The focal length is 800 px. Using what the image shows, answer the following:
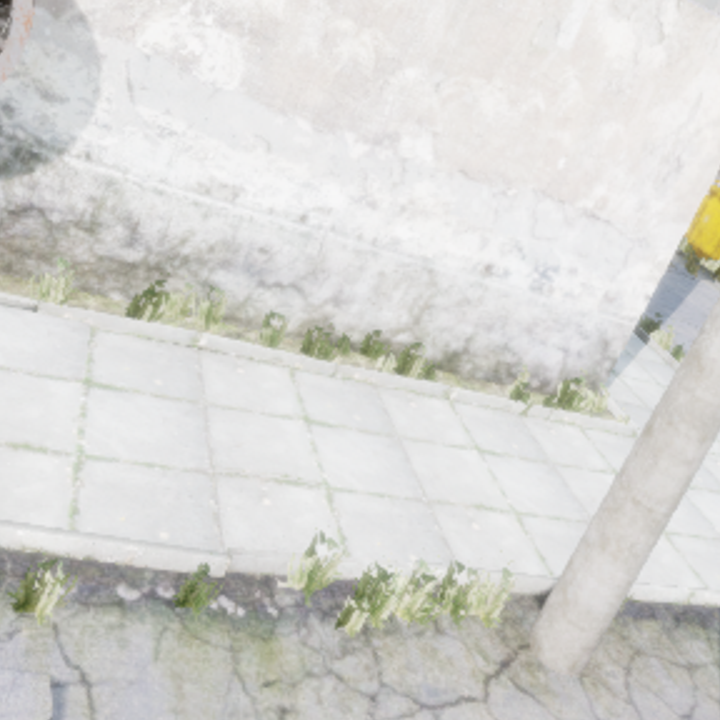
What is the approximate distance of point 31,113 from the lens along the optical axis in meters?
7.70

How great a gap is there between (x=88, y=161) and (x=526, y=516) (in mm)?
5516

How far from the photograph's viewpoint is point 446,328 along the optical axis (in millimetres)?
10036

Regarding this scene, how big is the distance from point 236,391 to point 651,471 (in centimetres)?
413

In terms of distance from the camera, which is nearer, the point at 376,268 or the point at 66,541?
the point at 66,541

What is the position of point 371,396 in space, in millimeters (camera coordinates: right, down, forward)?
(177, 345, 9079)

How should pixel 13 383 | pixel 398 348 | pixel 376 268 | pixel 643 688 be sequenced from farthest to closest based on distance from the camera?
pixel 398 348, pixel 376 268, pixel 13 383, pixel 643 688

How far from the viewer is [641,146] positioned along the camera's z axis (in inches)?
366

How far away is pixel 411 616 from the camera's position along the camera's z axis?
6.23m

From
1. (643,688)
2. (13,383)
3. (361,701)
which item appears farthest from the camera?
(13,383)

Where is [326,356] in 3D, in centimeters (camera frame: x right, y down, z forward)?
(-33, -10, 932)

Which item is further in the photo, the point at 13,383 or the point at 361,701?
the point at 13,383

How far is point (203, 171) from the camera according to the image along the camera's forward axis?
8.33 metres

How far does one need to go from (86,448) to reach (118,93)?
339 centimetres

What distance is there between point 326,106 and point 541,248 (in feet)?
10.8

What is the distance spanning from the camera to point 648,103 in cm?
903

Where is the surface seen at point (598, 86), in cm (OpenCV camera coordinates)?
(281, -323, 877)

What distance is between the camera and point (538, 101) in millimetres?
8702

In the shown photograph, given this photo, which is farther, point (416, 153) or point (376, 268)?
point (376, 268)

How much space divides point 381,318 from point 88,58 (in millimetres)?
4222

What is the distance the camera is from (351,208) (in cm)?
890

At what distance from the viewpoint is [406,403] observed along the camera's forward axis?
9225 millimetres

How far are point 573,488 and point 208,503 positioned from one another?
4235 mm
